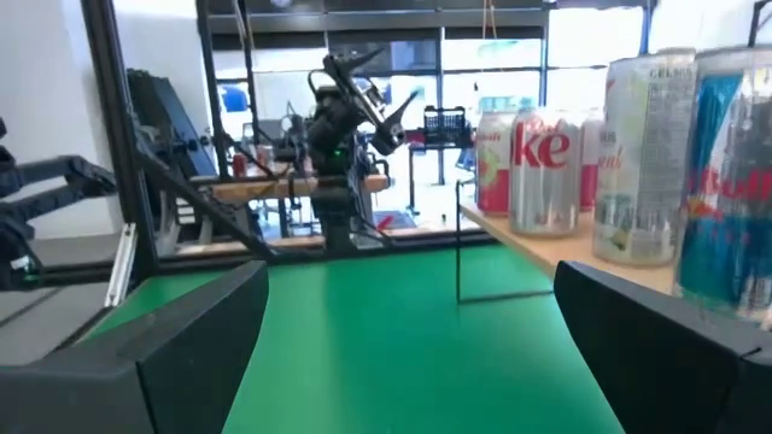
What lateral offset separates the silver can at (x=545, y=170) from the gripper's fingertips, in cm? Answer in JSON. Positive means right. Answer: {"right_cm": 15.3}
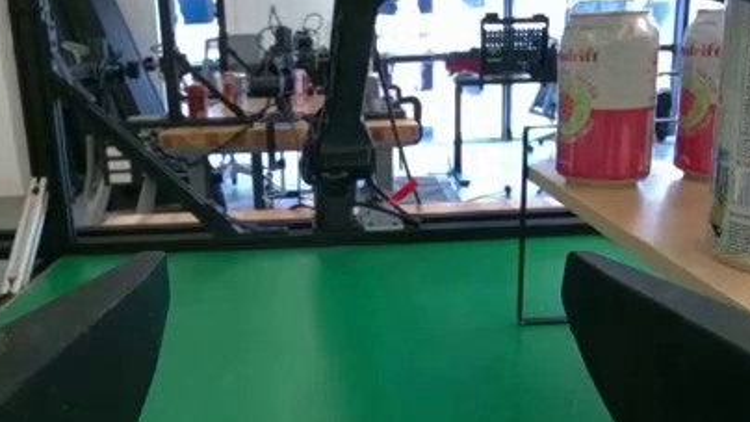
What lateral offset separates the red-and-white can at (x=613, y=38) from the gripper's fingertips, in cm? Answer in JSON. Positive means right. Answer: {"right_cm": 18.9}
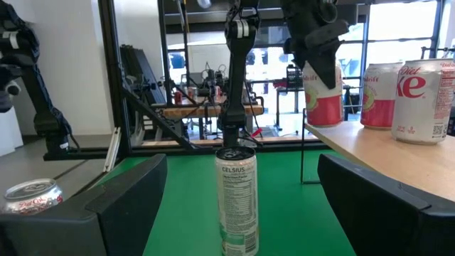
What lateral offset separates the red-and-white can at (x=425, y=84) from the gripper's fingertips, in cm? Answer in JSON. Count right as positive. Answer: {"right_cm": 27.0}
